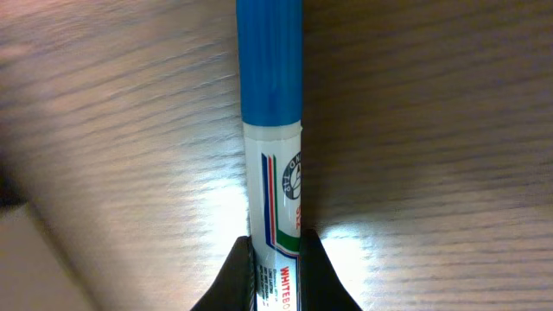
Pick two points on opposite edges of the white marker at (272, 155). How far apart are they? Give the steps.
Physical span ≈ 1.4 cm
Edge pixels: (246, 155), (300, 155)
Span in pixels = 300 - 246 = 54 px
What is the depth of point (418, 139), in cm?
7.9
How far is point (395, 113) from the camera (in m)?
0.078
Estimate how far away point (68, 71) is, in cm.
9.1
